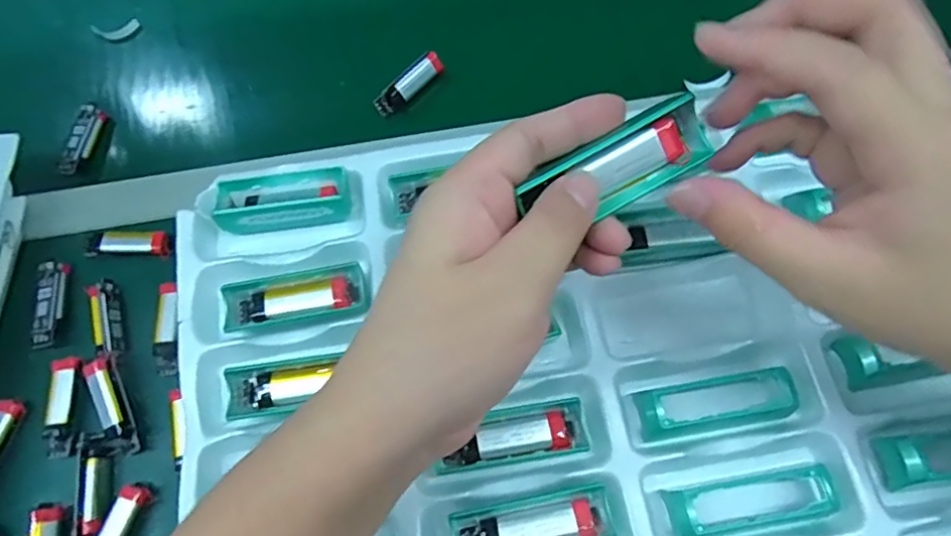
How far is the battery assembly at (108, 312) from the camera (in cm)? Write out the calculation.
Edge pixels: (102, 279), (113, 355)
Physical size ≈ 5.6 cm
Size in pixels = √((113 − 102)² + (355 − 279)²) = 77 px
Focal length ≈ 600 px
Distance from the camera = focal length × physical size / size in pixels = 600 × 5.6 / 77 = 43.6 cm
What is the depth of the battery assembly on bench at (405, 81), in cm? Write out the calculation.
Edge pixels: (378, 113), (438, 57)
Physical size ≈ 6.9 cm
Size in pixels = √((438 − 378)² + (113 − 57)²) = 82 px
Distance from the camera = focal length × physical size / size in pixels = 600 × 6.9 / 82 = 50.5 cm
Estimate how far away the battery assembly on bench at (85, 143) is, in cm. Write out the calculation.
Edge pixels: (96, 105), (64, 175)
Physical size ≈ 6.5 cm
Size in pixels = √((96 − 64)² + (175 − 105)²) = 77 px
Distance from the camera = focal length × physical size / size in pixels = 600 × 6.5 / 77 = 50.6 cm
